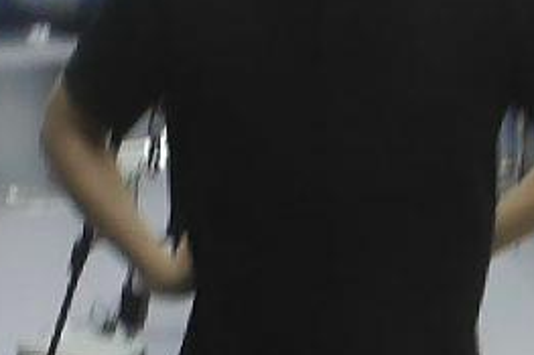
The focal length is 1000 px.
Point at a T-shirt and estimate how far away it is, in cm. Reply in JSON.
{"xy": [336, 100], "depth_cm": 112.0}
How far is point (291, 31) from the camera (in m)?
1.11
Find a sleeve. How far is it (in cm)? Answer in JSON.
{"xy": [114, 72], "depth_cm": 116.9}
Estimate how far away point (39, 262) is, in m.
4.39
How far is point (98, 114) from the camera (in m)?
1.20
